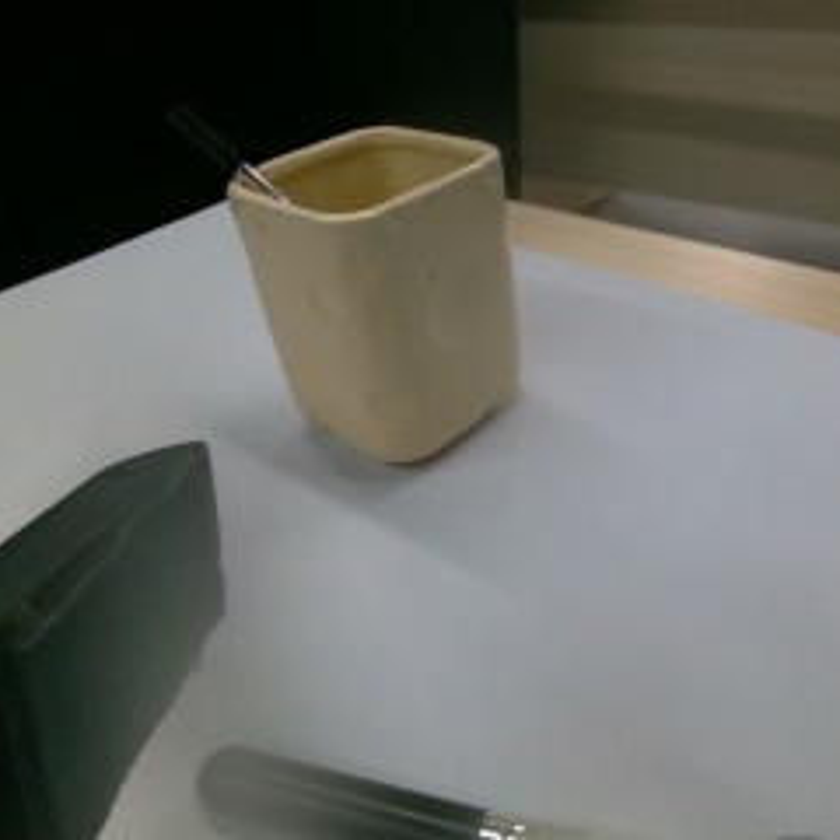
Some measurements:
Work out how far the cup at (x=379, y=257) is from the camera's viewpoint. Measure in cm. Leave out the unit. 24.9
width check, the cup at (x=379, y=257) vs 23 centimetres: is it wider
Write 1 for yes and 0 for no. 0
